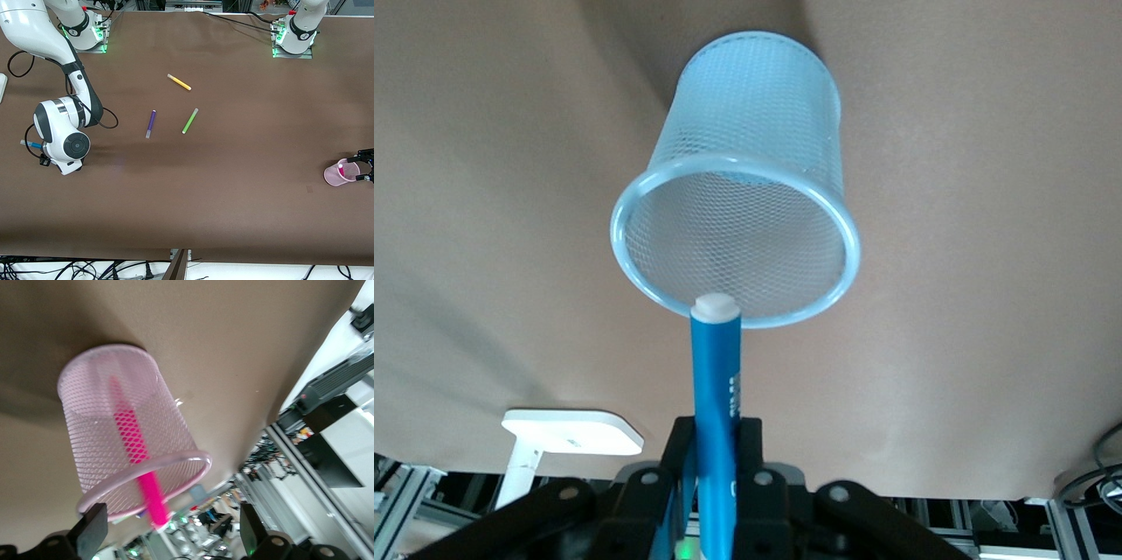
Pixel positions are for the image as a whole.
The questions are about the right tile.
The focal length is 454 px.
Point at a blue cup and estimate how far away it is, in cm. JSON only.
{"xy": [760, 140], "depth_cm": 13.8}
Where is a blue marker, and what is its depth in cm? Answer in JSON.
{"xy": [715, 409], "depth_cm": 13.9}
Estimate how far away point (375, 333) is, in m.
0.441
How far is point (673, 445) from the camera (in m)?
0.137
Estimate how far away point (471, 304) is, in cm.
38.3
